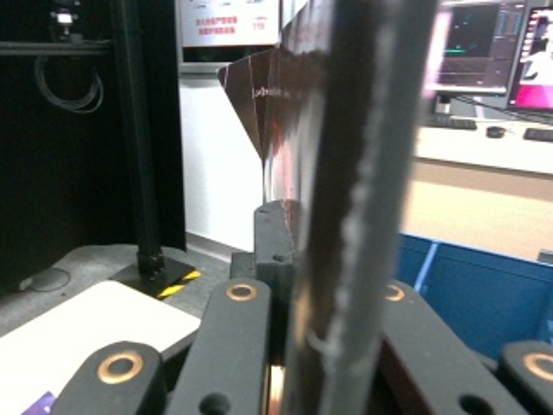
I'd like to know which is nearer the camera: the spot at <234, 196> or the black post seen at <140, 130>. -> The black post seen at <140, 130>.
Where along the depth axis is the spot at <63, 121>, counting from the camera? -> 148 cm.
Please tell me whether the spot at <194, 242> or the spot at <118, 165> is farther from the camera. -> The spot at <194, 242>.
